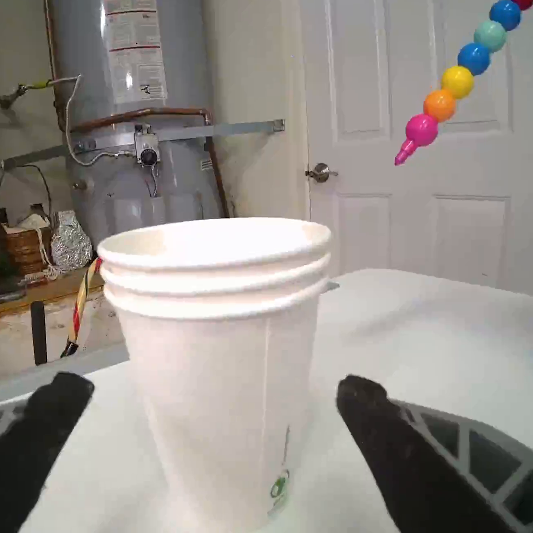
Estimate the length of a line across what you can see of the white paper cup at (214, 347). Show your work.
Actual size ≈ 14.3 cm
Opposite edges: (214, 219), (214, 531)
Apparent size = 531 - 219 = 312 px
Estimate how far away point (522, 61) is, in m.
0.86
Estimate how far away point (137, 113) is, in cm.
132.4
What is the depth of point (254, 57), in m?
1.49
